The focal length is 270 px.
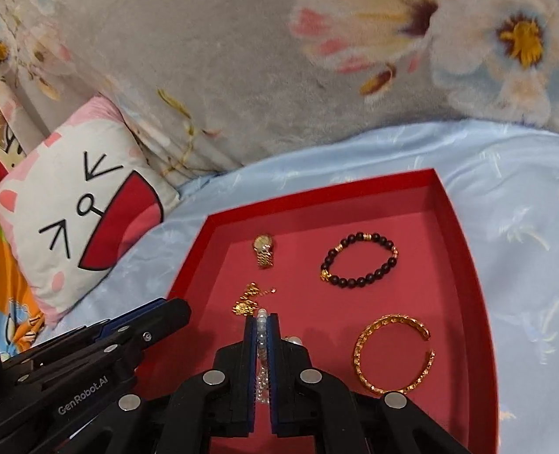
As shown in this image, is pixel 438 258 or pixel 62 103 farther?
pixel 62 103

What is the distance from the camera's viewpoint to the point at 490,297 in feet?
0.499

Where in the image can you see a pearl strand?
(262,335)

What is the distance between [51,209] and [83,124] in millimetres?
177

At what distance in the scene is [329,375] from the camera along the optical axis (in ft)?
0.243

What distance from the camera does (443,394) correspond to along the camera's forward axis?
12.3cm

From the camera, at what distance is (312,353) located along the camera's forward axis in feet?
0.607

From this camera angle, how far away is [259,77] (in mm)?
310

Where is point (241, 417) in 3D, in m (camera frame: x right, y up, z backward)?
(-0.010, -0.052, -0.060)

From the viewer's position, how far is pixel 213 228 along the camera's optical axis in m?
0.302

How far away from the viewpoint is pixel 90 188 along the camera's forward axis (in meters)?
0.370

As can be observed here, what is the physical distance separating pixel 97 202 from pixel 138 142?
7.46 inches

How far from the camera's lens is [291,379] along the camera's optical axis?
0.077 m

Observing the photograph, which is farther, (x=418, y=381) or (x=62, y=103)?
(x=62, y=103)

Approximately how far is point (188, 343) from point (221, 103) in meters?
0.315

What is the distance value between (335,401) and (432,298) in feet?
0.498

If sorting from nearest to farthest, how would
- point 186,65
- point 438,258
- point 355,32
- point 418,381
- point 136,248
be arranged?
point 418,381
point 438,258
point 355,32
point 186,65
point 136,248

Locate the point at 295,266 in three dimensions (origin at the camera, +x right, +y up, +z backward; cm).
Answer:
(1.6, -3.7, -25.6)
